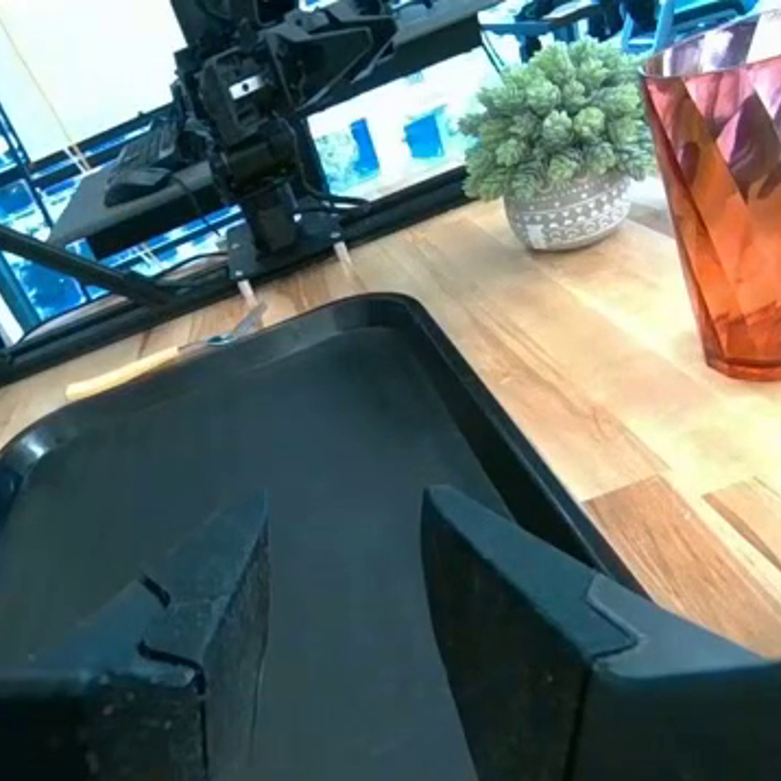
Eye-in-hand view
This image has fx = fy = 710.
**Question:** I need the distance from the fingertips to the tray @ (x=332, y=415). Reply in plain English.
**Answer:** Distance from the fingertips to the tray: 364 mm.

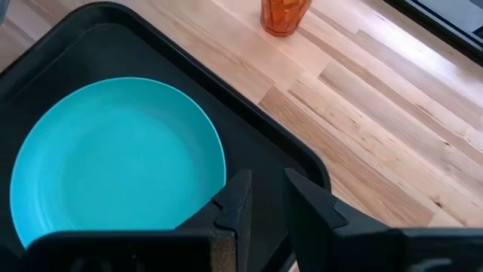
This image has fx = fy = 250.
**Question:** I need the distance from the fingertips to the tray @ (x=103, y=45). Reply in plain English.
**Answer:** Distance from the fingertips to the tray @ (x=103, y=45): 373 mm.

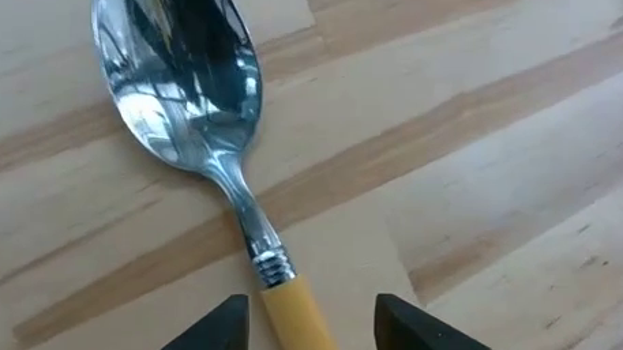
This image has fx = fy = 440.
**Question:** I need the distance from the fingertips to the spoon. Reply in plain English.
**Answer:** Distance from the fingertips to the spoon: 78 mm.

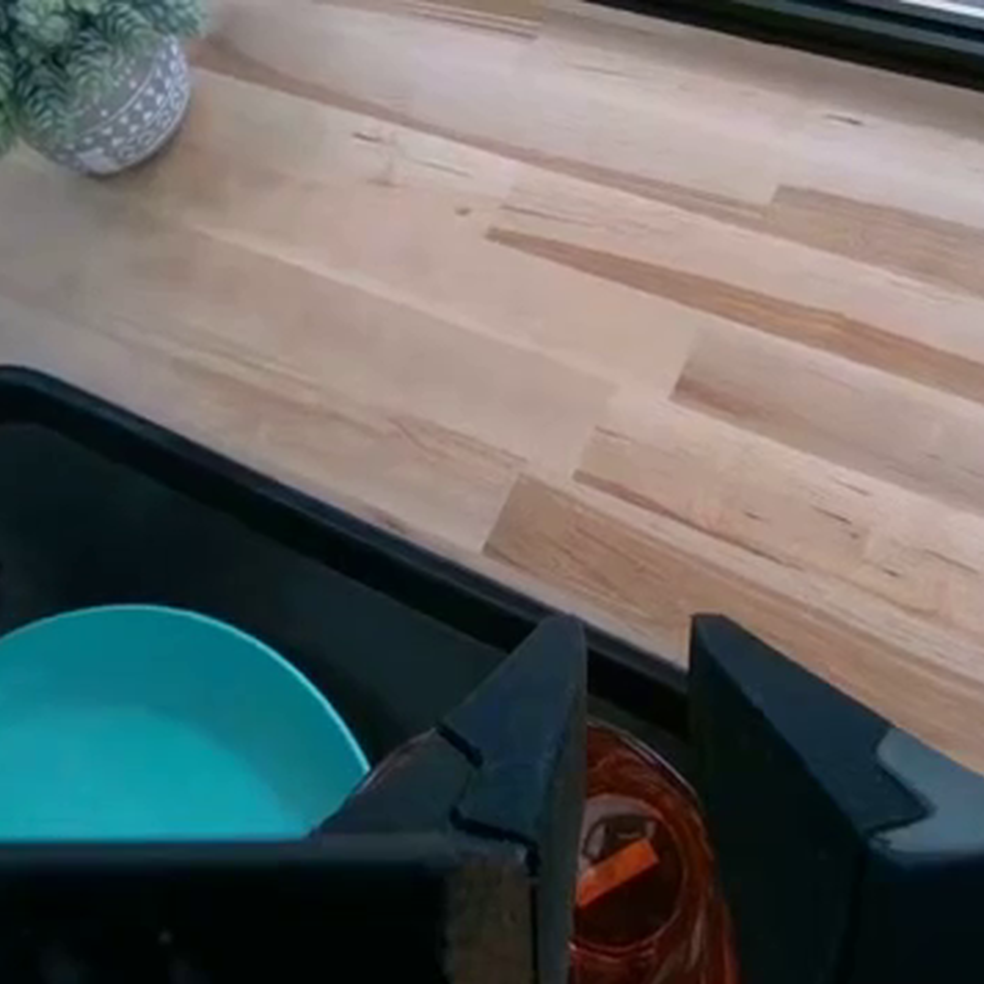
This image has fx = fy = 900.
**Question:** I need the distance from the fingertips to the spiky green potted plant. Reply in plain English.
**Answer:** Distance from the fingertips to the spiky green potted plant: 412 mm.

